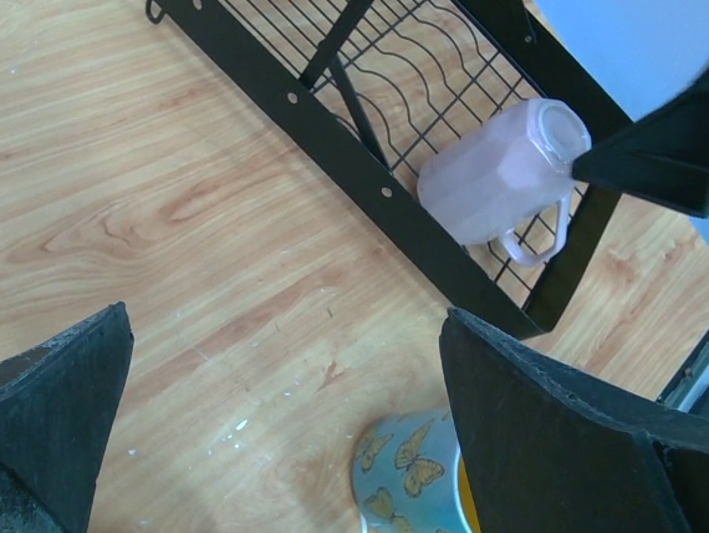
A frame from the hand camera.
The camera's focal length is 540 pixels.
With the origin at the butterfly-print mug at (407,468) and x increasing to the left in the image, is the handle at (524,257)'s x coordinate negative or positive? Negative
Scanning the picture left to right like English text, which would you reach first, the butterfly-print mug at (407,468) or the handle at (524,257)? The butterfly-print mug
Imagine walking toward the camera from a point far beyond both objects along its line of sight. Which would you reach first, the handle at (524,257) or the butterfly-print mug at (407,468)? The handle
